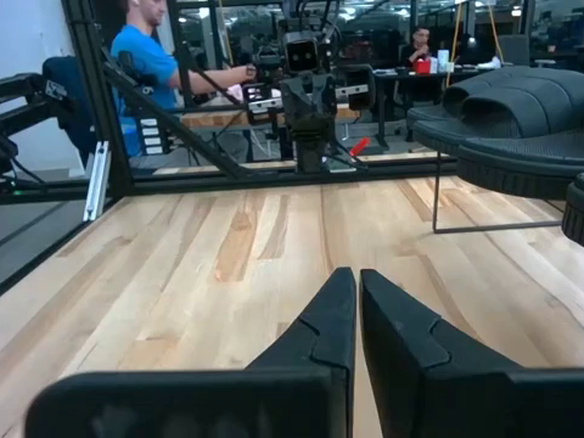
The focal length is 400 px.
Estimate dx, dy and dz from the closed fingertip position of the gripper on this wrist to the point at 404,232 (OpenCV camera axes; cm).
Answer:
(13.3, 0.1, 42.3)

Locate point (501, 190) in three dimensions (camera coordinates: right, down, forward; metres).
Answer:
(0.117, -0.016, 0.211)

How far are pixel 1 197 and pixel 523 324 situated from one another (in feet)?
2.97

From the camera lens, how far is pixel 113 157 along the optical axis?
752 mm

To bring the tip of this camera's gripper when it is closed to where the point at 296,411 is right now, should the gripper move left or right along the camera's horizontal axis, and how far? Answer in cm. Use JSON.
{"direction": "left", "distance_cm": 2.0}

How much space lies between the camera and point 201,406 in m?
0.04

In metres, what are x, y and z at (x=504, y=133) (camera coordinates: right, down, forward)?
(0.159, -0.064, 0.282)

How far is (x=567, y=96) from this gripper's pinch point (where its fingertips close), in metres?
0.27

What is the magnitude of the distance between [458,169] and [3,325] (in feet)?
1.50

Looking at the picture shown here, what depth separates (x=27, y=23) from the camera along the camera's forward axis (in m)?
3.30

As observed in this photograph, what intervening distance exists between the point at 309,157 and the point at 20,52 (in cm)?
357.4

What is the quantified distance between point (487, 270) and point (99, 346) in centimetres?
40.0

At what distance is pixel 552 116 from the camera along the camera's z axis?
27.4cm

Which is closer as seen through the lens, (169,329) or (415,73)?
(169,329)

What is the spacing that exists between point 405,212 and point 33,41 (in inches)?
149.99

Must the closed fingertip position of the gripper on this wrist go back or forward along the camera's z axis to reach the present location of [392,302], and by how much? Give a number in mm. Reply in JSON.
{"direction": "back", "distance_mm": 26}

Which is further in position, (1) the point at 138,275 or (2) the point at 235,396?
(1) the point at 138,275

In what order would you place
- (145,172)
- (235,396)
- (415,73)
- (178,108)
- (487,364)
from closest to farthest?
(235,396)
(487,364)
(145,172)
(178,108)
(415,73)

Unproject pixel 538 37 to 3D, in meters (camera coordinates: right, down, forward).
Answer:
(2.724, -2.015, 4.114)

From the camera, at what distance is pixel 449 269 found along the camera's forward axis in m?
0.43

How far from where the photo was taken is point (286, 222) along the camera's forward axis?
60.2 cm

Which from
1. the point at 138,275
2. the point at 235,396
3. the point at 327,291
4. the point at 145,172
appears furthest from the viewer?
the point at 145,172

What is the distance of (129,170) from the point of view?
77.4 cm

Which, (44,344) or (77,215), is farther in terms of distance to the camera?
(77,215)

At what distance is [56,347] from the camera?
38.2cm

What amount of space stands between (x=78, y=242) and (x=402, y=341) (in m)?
0.62

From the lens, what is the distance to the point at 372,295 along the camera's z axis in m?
0.09
